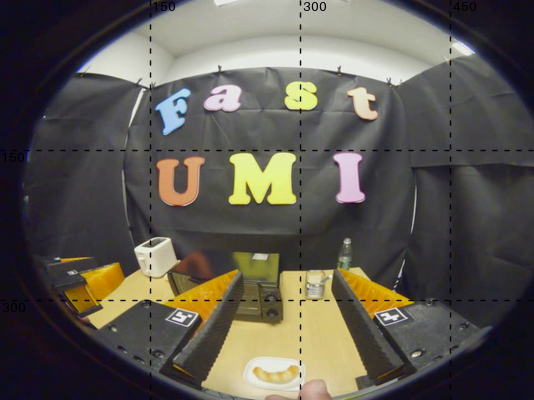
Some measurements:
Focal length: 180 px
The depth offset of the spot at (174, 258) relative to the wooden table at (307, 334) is 469 millimetres.
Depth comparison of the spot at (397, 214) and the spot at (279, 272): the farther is the spot at (397, 214).
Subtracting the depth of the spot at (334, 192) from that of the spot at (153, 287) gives -336 millimetres.
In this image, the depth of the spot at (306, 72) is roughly 873 millimetres.
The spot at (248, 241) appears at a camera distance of 935 millimetres.
